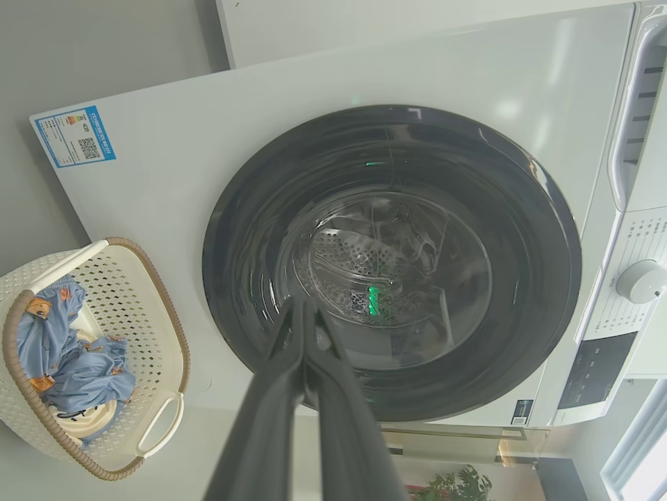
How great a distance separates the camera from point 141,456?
1.434 ft

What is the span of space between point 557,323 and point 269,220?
15.72 inches

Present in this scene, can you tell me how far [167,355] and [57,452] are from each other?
8.23 inches

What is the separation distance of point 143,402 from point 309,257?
0.359 m

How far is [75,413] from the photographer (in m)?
0.405

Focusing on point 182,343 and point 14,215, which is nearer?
point 14,215

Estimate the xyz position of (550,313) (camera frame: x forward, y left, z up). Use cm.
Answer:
(46.7, -28.1, -8.2)

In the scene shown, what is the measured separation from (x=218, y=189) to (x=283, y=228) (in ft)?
0.335

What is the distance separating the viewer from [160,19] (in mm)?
656

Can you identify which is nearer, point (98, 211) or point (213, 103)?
point (213, 103)

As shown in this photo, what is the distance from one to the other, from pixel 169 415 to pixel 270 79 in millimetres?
503

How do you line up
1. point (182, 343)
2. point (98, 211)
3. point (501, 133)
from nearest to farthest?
point (501, 133)
point (98, 211)
point (182, 343)

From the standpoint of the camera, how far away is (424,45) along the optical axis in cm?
35.4

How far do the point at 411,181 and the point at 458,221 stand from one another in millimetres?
89

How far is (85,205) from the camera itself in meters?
0.474

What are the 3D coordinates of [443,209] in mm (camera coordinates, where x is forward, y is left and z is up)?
(464, -142, 52)

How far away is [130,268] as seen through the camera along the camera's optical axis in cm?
48.2

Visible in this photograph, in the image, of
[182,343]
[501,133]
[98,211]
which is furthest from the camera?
[182,343]

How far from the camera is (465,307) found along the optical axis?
0.523m

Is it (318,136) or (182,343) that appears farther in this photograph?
(182,343)

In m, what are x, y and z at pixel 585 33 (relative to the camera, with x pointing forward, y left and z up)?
(0.339, -0.234, 0.203)

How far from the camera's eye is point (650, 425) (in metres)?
2.611

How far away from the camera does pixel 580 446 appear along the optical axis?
10.926 feet
